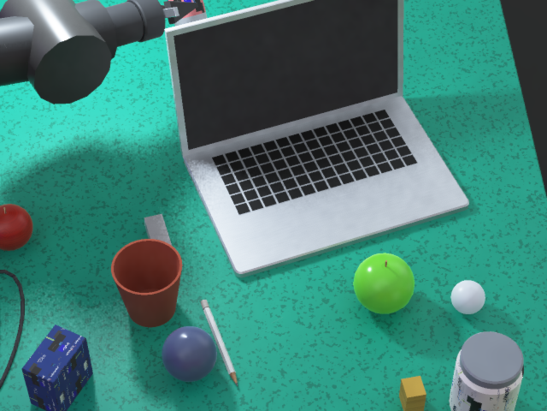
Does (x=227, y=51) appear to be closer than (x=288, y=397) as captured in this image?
No

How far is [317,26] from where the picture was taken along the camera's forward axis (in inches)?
68.98

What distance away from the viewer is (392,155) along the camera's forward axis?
5.917 feet

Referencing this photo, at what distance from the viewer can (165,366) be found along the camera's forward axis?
1553mm

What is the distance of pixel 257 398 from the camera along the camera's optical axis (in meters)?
1.561

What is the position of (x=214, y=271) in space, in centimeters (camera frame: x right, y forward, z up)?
(-7.6, 168.8, -8.5)

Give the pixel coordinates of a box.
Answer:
[57, 370]

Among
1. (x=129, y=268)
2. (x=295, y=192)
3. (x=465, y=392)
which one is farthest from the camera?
(x=295, y=192)

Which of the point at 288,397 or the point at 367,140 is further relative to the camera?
the point at 367,140

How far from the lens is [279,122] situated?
1.830 metres

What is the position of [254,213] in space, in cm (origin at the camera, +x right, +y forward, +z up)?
(-2.6, 173.6, -1.1)

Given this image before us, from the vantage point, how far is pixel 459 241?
1719mm

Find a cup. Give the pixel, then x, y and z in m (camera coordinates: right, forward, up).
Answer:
[148,276], at (-0.160, 1.650, -0.090)

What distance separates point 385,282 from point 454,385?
15.9 cm

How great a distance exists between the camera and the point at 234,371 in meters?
1.579

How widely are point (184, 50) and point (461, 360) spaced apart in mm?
552

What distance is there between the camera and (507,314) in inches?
64.62

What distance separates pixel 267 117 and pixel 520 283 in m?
0.422

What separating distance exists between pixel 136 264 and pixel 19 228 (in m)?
0.169
